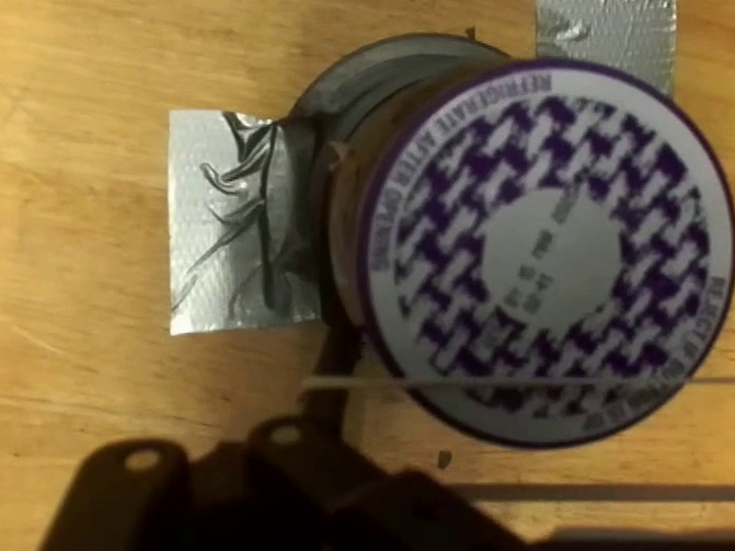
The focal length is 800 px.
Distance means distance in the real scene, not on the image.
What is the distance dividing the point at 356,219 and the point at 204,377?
0.151 m

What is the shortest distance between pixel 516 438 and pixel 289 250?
0.139 meters

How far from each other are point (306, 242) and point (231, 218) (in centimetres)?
2.5

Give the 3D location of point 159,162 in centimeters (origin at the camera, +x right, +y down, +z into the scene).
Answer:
(-6.5, -3.6, 25.6)

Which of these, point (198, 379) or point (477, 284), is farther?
point (198, 379)

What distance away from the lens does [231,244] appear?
0.261 metres

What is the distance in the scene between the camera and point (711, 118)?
0.267 m

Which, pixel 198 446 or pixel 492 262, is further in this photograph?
pixel 198 446

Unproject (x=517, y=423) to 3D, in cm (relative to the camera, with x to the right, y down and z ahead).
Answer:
(2.6, 2.5, 13.7)

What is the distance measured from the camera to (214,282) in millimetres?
263

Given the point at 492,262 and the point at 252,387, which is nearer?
the point at 492,262

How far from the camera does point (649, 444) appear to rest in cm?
28.7

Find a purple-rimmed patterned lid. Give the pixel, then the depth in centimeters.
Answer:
(550,259), 13.2 centimeters

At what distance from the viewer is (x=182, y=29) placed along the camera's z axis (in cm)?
25.0

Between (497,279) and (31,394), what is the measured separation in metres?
0.188

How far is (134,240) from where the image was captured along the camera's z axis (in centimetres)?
25.9

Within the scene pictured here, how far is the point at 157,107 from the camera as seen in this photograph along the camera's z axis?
253 millimetres

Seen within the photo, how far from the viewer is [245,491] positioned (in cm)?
11.3
